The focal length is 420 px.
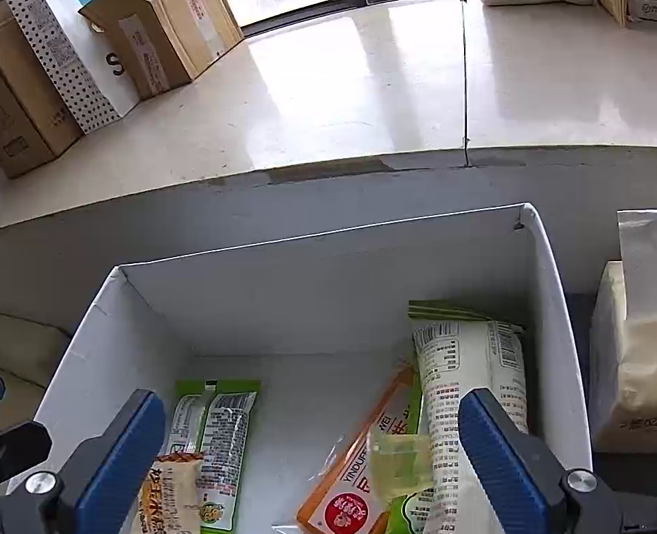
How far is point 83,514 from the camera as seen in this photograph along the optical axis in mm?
59

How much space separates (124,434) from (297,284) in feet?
0.629

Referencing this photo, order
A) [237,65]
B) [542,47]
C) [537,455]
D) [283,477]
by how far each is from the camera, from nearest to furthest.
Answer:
[537,455] < [283,477] < [542,47] < [237,65]

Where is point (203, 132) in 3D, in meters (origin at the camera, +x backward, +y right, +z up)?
(-0.409, -0.128, 0.140)

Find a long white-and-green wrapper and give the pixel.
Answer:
[445, 470]

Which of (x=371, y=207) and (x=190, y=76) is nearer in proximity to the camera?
(x=371, y=207)

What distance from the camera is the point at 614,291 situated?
19.7 centimetres

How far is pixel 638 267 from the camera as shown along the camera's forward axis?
6.56 inches

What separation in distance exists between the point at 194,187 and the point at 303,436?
21.3 cm

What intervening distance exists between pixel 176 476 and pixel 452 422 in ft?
0.599

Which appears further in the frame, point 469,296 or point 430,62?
point 430,62

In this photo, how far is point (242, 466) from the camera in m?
0.275

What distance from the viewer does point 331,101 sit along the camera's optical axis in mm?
357

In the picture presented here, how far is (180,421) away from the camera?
0.301 m

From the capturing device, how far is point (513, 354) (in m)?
0.211

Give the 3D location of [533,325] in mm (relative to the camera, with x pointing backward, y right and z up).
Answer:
(-227, 121, -33)

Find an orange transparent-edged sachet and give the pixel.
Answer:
(356, 499)

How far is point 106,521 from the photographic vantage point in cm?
6.6

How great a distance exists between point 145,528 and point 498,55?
1.562 feet
